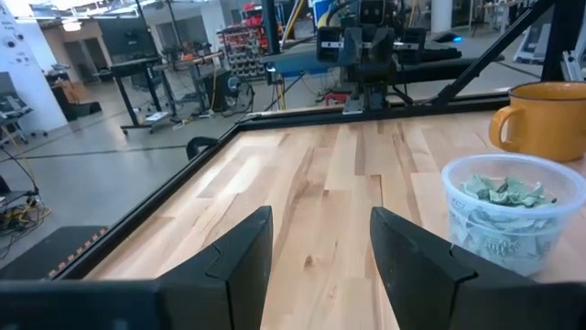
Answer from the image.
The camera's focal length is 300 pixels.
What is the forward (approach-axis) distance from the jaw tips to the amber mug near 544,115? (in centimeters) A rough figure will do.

I'd say 27 centimeters.

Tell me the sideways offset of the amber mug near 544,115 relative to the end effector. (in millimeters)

Roughly 297 millimeters right for the amber mug near 544,115.

